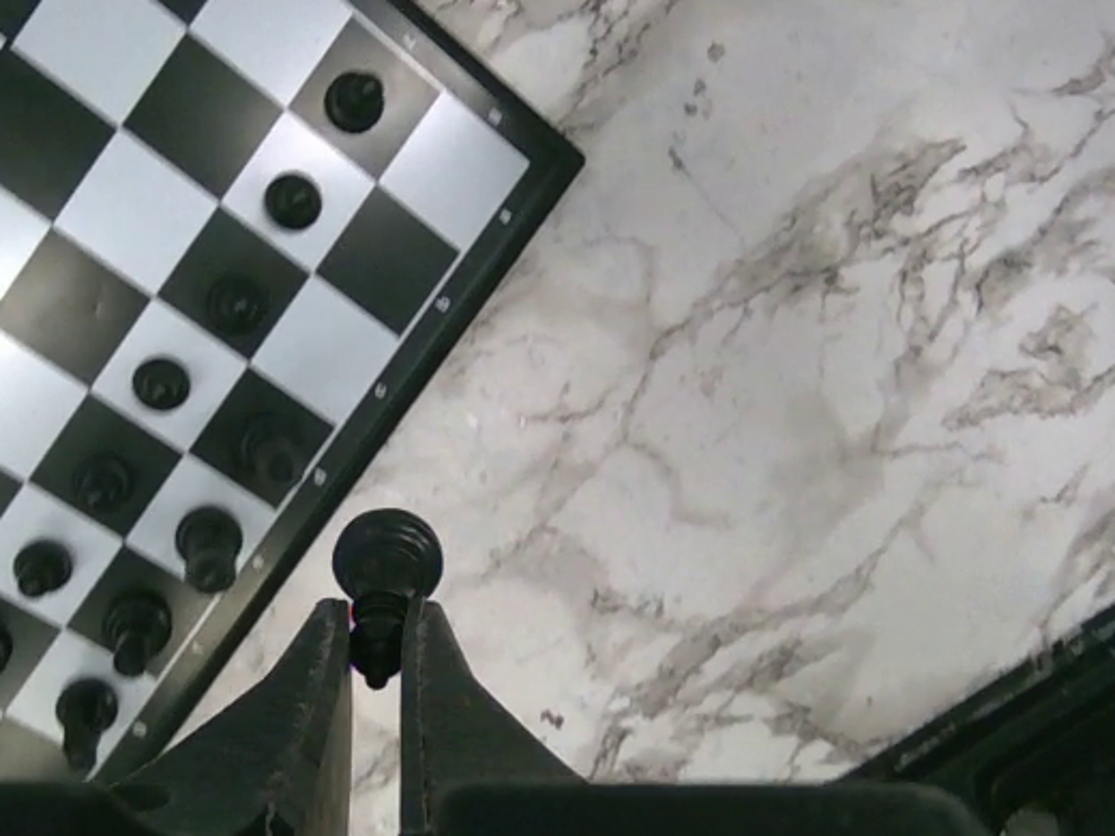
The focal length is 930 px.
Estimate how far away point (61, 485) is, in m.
0.262
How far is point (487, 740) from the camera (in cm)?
8.9
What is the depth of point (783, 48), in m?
0.300
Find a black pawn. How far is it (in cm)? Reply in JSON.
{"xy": [206, 532], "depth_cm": 27.0}
